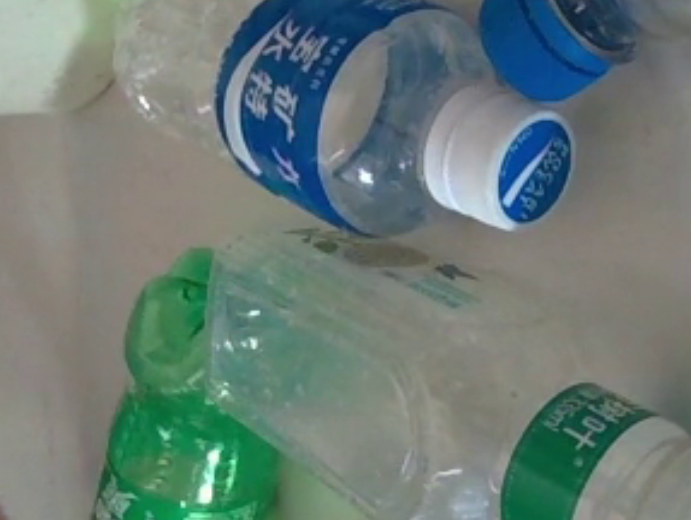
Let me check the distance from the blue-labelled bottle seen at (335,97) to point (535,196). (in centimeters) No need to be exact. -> 5cm
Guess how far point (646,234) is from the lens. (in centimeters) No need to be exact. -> 22cm
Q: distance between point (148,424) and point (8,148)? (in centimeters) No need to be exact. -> 30cm
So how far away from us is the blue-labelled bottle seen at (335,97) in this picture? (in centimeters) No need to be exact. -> 22cm
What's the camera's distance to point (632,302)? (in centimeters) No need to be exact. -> 23cm
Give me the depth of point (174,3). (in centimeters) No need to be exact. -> 28cm
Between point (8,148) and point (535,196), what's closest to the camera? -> Point (535,196)
